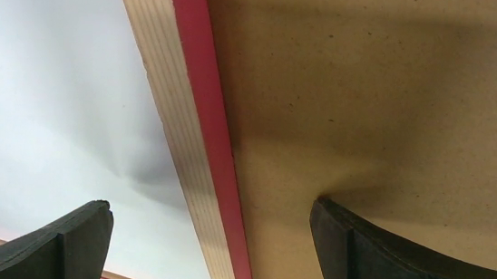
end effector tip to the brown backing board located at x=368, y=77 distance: 79 mm
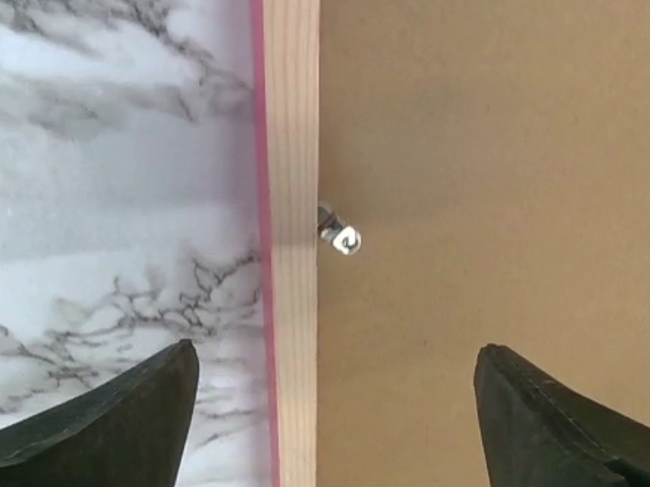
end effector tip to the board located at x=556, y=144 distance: 112 mm
